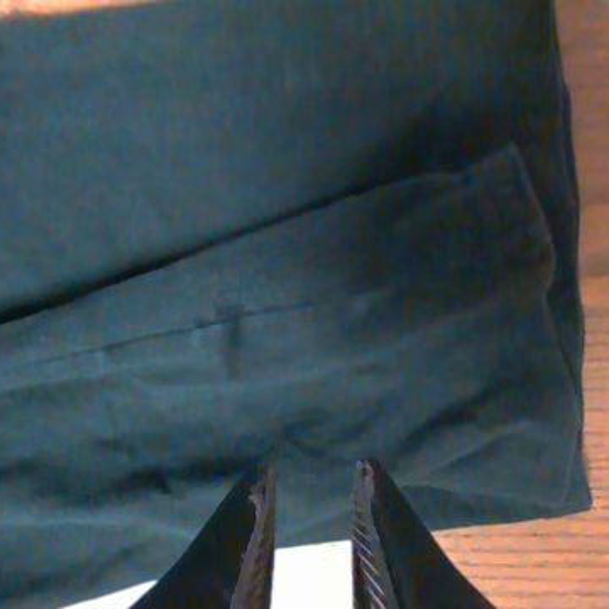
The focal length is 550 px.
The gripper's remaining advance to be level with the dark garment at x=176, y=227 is 11.2 centimeters.
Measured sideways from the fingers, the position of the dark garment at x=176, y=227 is 4.8 centimeters to the left.
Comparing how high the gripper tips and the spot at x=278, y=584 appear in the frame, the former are higher.
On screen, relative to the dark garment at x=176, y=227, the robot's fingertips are lower.
